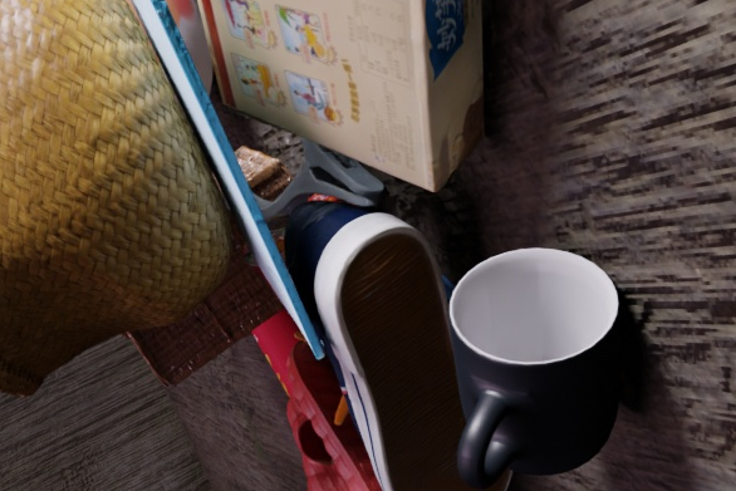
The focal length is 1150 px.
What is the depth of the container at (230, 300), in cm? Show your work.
Edge pixels: (286, 171), (164, 384)
Actual size ≈ 21.4 cm
Size in the image = √((286 - 164)² + (384 - 171)²) = 245 px
Distance from the camera = focal length · actual size / size in the image = 1150 · 21.4 / 245 = 100.4 cm
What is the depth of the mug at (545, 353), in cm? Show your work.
Edge pixels: (536, 247), (534, 476)
Actual size ≈ 11.9 cm
Size in the image = √((536 - 534)² + (476 - 247)²) = 229 px
Distance from the camera = focal length · actual size / size in the image = 1150 · 11.9 / 229 = 59.8 cm
